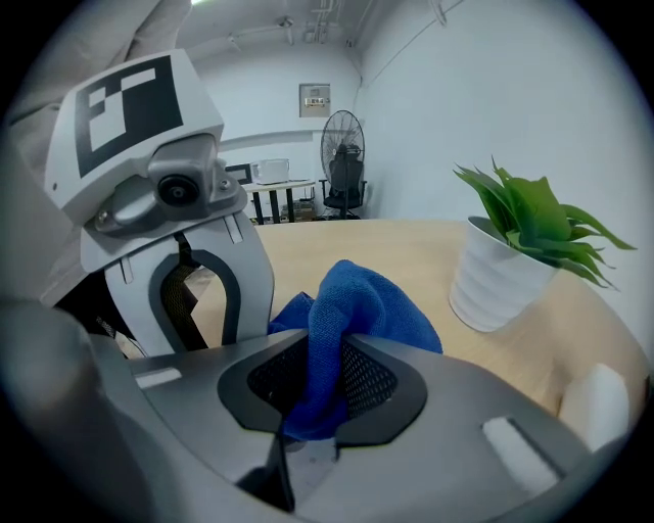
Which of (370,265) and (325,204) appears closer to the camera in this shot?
(370,265)

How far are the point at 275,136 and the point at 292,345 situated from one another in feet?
8.53

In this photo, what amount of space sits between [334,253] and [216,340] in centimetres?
19.9

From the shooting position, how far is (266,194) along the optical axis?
6.387ft

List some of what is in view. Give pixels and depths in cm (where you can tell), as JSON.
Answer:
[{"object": "white pot", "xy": [501, 277]}, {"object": "cloth", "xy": [359, 305], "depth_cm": 10.3}]

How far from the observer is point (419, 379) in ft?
0.15

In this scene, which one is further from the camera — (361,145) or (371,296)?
(361,145)

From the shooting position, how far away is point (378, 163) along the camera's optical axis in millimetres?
1596

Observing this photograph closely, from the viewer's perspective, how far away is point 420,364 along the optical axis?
54mm

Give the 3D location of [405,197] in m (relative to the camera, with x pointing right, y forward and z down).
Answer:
(0.689, 1.232, -0.521)

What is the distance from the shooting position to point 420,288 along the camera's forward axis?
17.7 centimetres

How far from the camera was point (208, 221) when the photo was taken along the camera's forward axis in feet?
0.23

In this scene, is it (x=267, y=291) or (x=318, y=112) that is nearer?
(x=267, y=291)

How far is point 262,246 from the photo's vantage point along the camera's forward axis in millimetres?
84

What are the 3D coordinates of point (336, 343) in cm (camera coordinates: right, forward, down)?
(0.6, 9.1, 5.6)

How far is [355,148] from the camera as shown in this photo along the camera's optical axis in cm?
152.6

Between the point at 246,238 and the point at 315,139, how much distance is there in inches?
98.05
